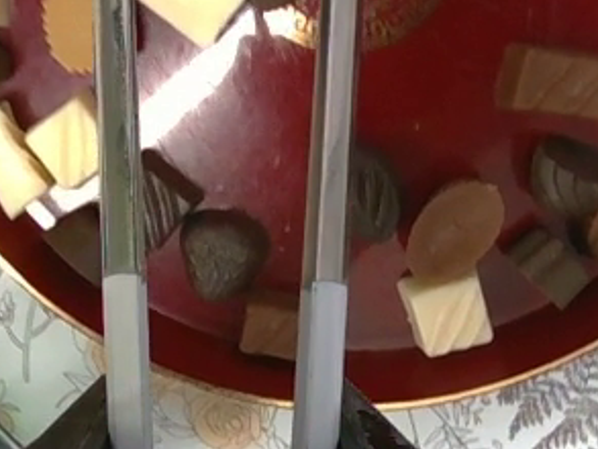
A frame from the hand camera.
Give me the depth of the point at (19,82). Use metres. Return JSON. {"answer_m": 0.293}
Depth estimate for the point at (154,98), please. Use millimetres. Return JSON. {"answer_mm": 294}
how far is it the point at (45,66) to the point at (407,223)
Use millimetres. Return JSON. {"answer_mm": 132}
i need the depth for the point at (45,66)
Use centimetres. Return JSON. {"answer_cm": 29.2}
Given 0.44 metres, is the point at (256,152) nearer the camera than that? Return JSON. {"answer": true}
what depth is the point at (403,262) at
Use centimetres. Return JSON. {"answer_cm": 30.8}
